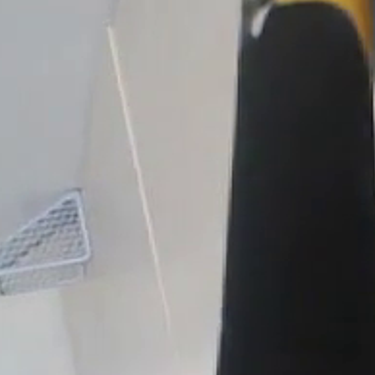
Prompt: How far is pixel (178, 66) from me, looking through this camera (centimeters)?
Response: Around 55 centimeters.

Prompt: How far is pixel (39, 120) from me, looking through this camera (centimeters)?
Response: Around 91 centimeters.

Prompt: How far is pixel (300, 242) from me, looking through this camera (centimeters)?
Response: Around 10 centimeters.

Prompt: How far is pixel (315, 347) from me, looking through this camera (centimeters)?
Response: Around 9 centimeters.

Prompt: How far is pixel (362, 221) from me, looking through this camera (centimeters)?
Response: Around 10 centimeters.

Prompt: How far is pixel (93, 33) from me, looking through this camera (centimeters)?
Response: Around 74 centimeters.

